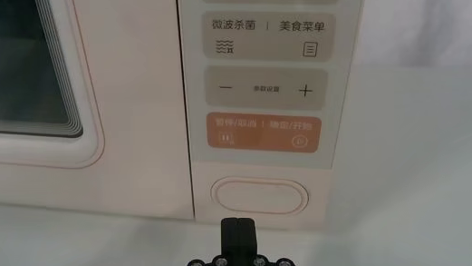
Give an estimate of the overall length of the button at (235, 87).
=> Approx. 0.058 m.
